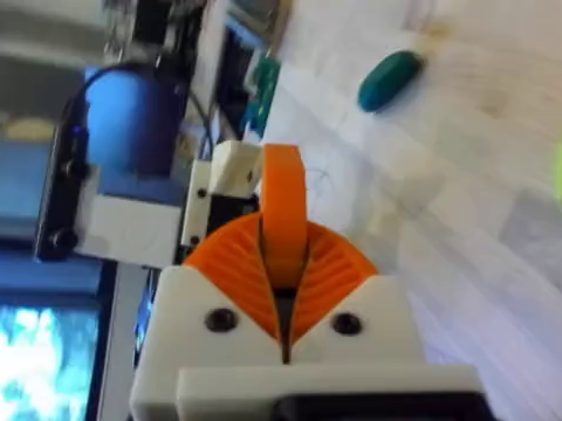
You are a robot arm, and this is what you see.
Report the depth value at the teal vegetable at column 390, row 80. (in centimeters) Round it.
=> 42 centimeters
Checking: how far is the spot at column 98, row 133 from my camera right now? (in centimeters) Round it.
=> 178 centimeters
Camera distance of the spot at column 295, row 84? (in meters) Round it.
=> 0.73 meters
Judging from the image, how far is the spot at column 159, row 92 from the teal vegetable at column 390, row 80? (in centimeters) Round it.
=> 140 centimeters
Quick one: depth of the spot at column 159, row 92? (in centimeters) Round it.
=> 165 centimeters
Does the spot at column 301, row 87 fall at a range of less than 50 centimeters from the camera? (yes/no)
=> no
